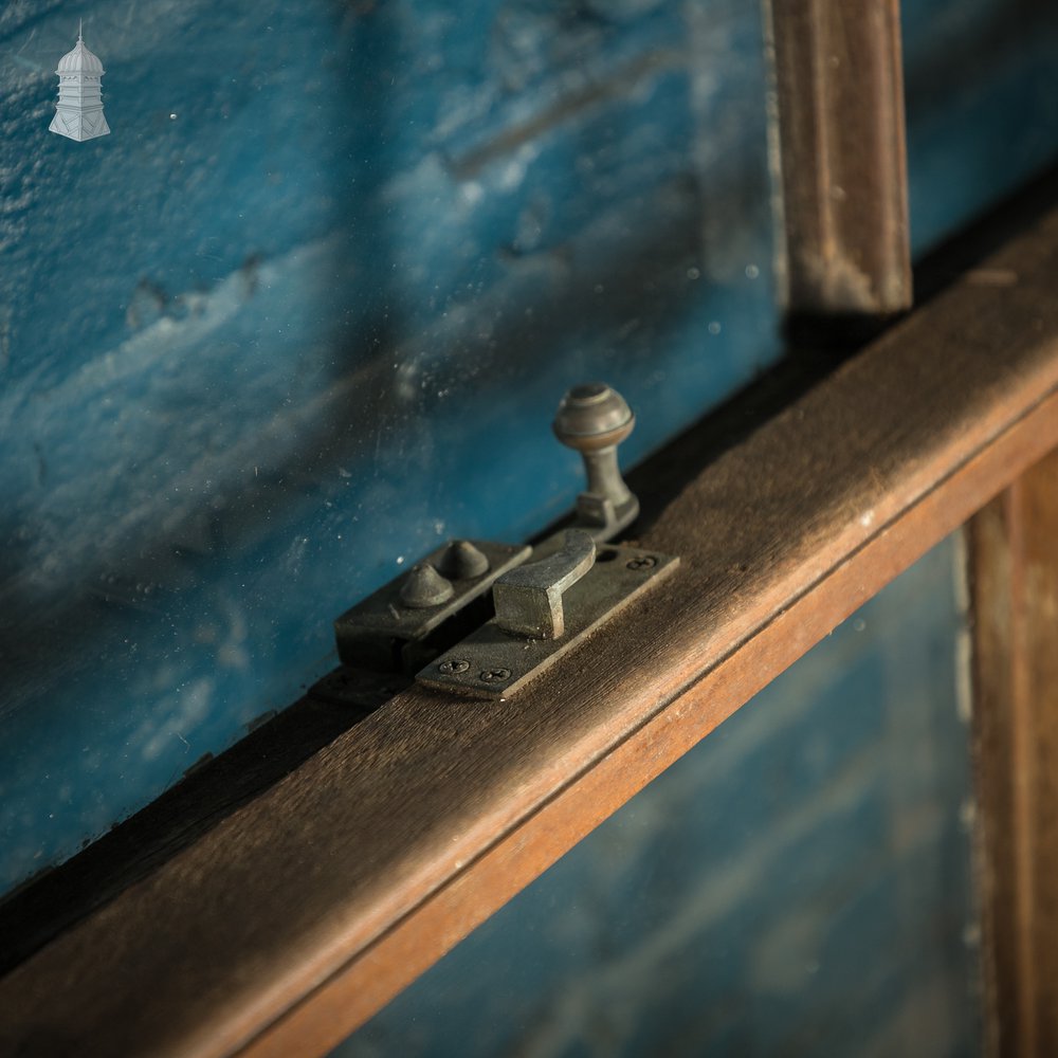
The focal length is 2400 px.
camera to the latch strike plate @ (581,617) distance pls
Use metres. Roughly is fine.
0.51 metres
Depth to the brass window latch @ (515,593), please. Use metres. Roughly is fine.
0.49 metres
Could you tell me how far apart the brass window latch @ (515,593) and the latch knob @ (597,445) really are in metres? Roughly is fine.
0.04 metres
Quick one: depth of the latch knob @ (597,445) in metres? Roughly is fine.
0.52 metres
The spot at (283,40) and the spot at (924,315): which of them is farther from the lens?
the spot at (924,315)
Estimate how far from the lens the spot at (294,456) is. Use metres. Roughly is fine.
0.50 metres
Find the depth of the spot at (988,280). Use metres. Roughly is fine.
0.64 metres
